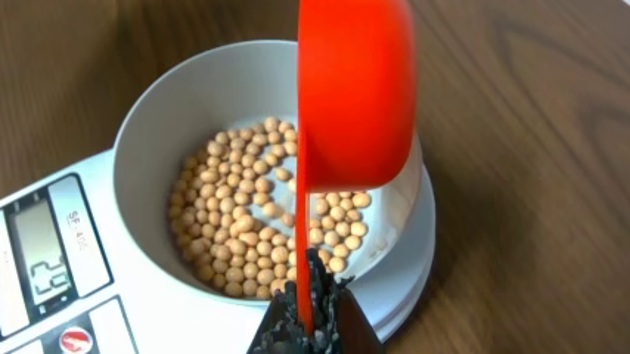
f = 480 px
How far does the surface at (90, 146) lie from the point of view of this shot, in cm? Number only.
28.1
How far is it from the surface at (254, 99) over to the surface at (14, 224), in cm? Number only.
13.7
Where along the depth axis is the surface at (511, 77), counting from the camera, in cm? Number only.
32.3
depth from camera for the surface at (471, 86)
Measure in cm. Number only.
31.8
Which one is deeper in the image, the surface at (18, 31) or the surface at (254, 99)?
surface at (18, 31)
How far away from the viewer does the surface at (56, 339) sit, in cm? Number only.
20.9
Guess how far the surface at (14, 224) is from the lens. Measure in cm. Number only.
23.6
